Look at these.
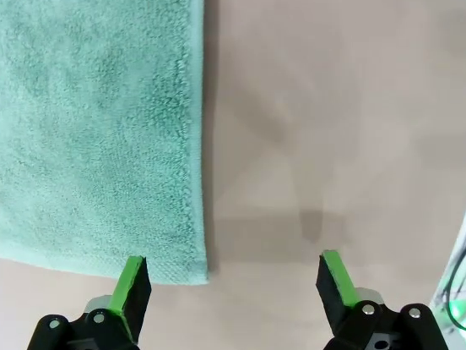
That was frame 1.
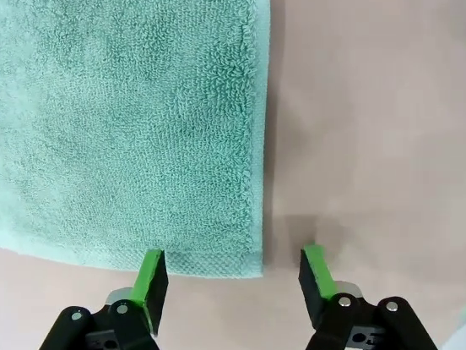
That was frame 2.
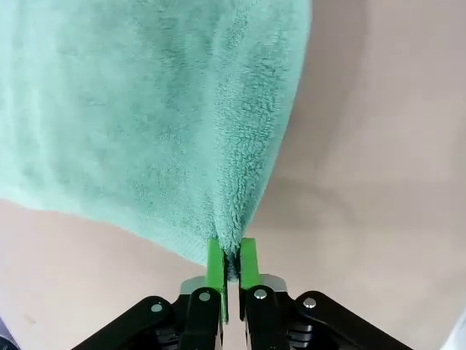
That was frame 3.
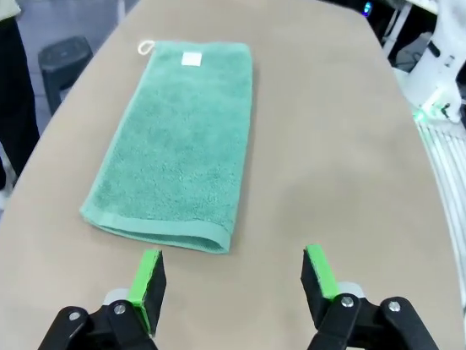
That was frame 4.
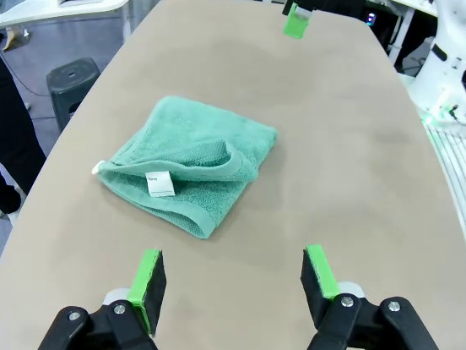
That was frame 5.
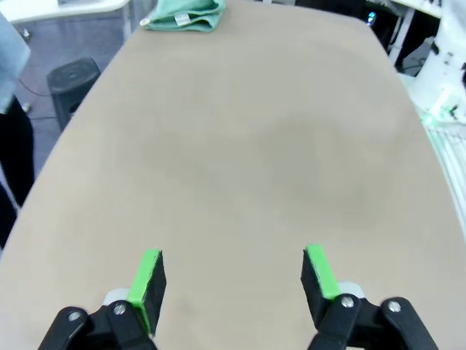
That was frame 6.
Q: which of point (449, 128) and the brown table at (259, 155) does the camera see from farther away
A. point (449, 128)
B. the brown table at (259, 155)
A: A. point (449, 128)
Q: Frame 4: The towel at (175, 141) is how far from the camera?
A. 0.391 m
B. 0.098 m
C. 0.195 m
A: A. 0.391 m
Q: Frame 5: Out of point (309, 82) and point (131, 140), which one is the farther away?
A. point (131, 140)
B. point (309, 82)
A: B. point (309, 82)
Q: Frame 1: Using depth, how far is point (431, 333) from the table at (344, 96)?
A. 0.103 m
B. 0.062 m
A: A. 0.103 m
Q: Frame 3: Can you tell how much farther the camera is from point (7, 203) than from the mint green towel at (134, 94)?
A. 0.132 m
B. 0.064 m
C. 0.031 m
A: B. 0.064 m
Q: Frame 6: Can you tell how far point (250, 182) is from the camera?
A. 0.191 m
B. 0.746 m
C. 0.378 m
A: C. 0.378 m
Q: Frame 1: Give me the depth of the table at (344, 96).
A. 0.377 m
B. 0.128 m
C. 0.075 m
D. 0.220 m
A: B. 0.128 m
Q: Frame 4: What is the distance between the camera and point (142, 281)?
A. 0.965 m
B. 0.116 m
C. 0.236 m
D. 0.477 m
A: B. 0.116 m
